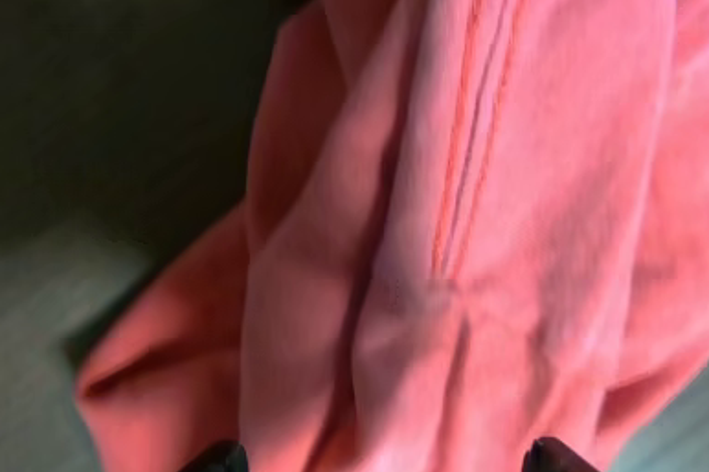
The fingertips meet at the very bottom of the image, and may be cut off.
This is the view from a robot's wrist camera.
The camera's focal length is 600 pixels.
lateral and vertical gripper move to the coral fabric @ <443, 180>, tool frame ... 0.4 inches right, then 1.4 inches up.
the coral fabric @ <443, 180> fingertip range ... 2.0 inches.
